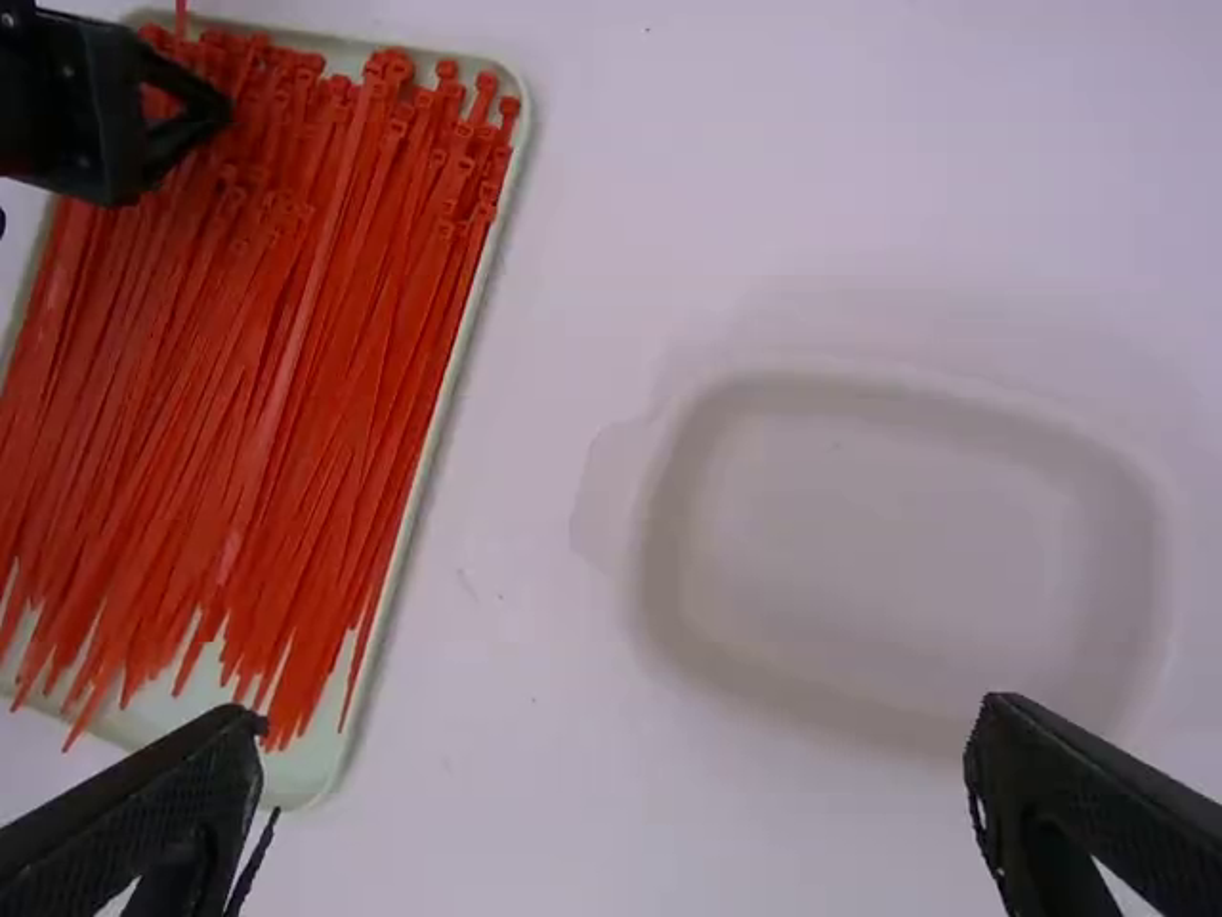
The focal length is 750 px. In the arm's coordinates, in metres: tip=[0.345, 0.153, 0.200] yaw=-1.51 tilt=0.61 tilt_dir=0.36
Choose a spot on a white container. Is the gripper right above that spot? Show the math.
White container: pixel (898, 554)
Spot straight below the gripper: (733, 617)
Error right in the picture: about 0.069 m
Error up in the picture: about 0.026 m
Picture right, in the arm's axes = (cos(yaw), sin(yaw)) = (cos(-1.51), sin(-1.51)) = (0.061, -0.998)
Picture up, in the arm's axes = (-sin(yaw), cos(yaw)) = (0.998, 0.061)
Move = error right * picture right + error up * picture up = 0.069 * (0.061, -0.998) + 0.026 * (0.998, 0.061) = (0.030, -0.067) m
New position = tip + move = (0.345, 0.153) + (0.030, -0.067) = (0.375, 0.086) m
Distance to move = sqrt(0.030^2 + (-0.067)^2) = 0.073 m
Lined up (within 0.02 m)? 0.073 >= 0.02, so no
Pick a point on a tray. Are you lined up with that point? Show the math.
Tray: pixel (302, 768)
Spot straight below the gripper: (733, 617)
Error right in the picture: about -0.207 m
Error up in the picture: about -0.074 m
Picture right, in the arm's axes = (cos(yaw), sin(yaw)) = (cos(-1.51), sin(-1.51)) = (0.061, -0.998)
Picture up, in the arm's axes = (-sin(yaw), cos(yaw)) = (0.998, 0.061)
Move = error right * picture right + error up * picture up = -0.207 * (0.061, -0.998) + (-0.074) * (0.998, 0.061) = (-0.086, 0.202) m
New position = tip + move = (0.345, 0.153) + (-0.086, 0.202) = (0.259, 0.355) m
Distance to move = sqrt((-0.086)^2 + 0.202^2) = 0.220 m
Lined up (within 0.02 m)? 0.220 >= 0.02, so no
